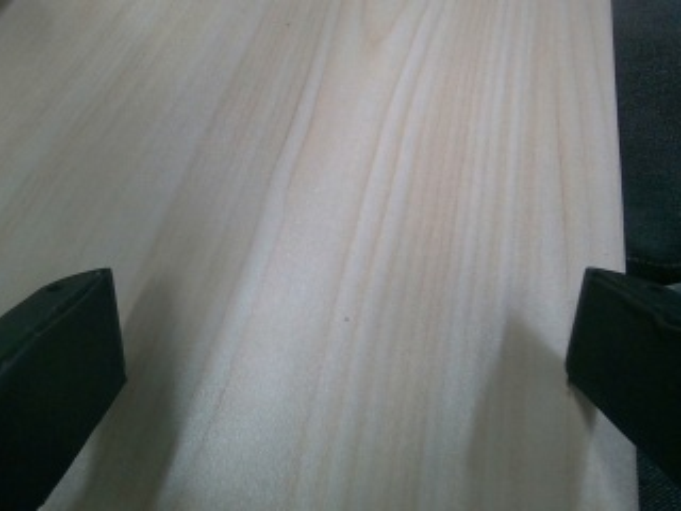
Say which is more distant from the camera: the surface at column 20, row 75 or the surface at column 507, row 407.
1. the surface at column 507, row 407
2. the surface at column 20, row 75
2
Say which is more distant from the camera: the surface at column 352, row 22 or the surface at column 220, row 162.
1. the surface at column 220, row 162
2. the surface at column 352, row 22
2
Say which is more distant from the camera: the surface at column 15, row 292 or the surface at column 347, row 79.
1. the surface at column 347, row 79
2. the surface at column 15, row 292
1
How far back from the lens is the surface at column 618, row 341? A rough figure will do.
3 in
